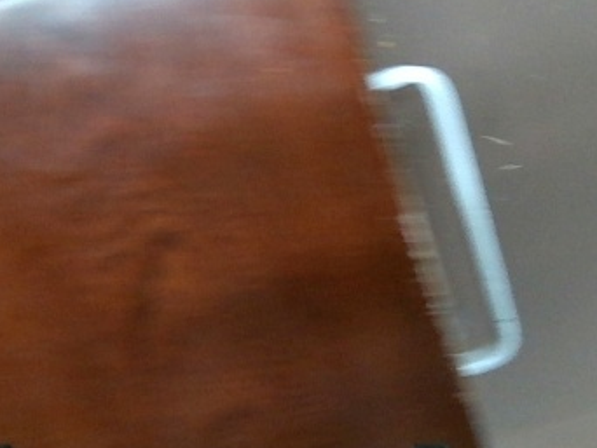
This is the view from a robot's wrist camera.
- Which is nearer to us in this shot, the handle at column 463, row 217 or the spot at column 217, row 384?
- The spot at column 217, row 384.
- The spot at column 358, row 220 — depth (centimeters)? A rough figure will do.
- Around 28 centimeters.
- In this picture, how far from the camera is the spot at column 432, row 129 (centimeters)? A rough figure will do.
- Around 48 centimeters.
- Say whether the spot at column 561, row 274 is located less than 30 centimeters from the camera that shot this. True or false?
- False.
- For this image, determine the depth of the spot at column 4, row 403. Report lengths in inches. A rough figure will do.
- Around 12 inches.
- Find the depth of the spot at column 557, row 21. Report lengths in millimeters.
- Around 466 millimeters.
